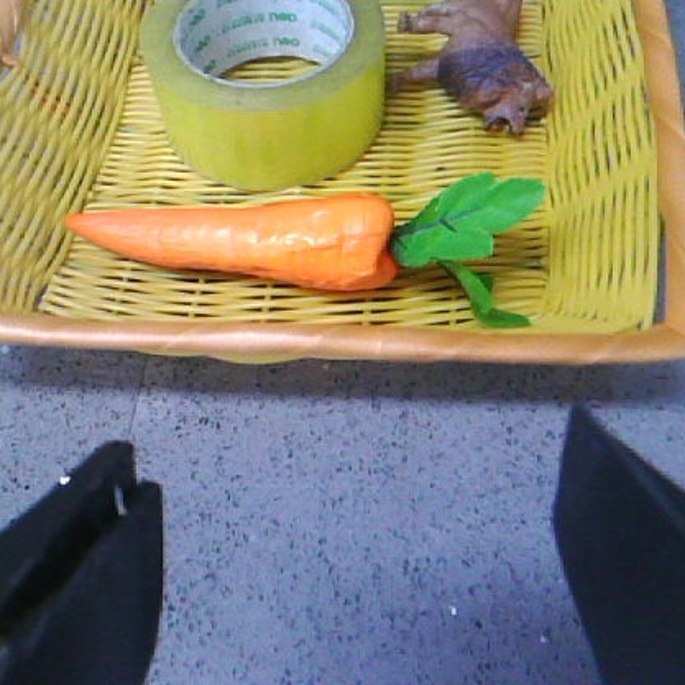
Q: Going sideways from the right border of the picture to the orange carrot, would the path cross the brown toy animal's horizontal position?
A: yes
Q: If the brown toy animal were removed, would the number of items to the left of the gripper, from the camera's view, go down?
A: no
Q: Does the left half of the photo contain more or less of the yellow basket at [48, 127] than the right half?
A: more
